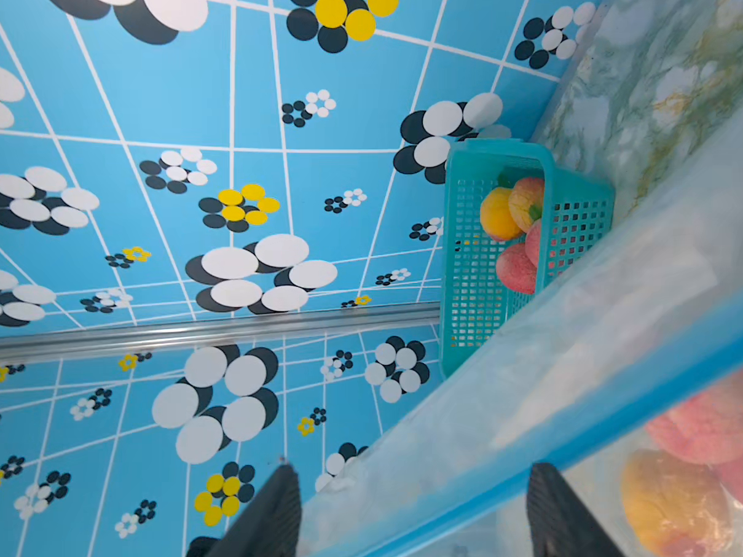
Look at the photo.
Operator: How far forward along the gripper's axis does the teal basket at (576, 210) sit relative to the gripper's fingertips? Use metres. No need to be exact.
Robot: 0.33 m.
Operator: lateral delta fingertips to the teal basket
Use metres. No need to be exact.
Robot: Right by 0.17 m.
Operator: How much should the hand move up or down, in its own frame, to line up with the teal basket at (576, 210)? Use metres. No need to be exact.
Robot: Down by 0.06 m.
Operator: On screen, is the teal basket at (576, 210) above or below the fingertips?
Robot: Above.
